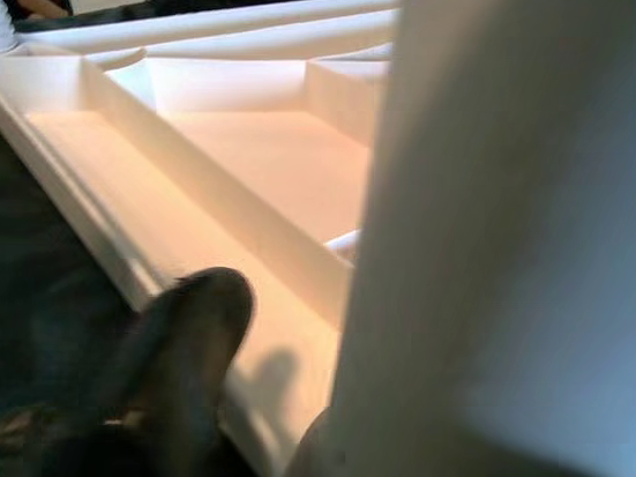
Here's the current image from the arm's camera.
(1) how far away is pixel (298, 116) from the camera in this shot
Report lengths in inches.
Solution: Depth: 10.6 inches.
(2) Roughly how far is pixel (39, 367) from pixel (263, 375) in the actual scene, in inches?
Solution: That's roughly 2.8 inches.
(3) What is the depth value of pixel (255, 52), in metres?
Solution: Approximately 0.307 metres.
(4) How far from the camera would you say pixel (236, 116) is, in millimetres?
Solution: 264 millimetres.
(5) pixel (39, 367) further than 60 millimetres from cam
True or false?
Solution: True
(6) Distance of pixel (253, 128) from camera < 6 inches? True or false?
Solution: False
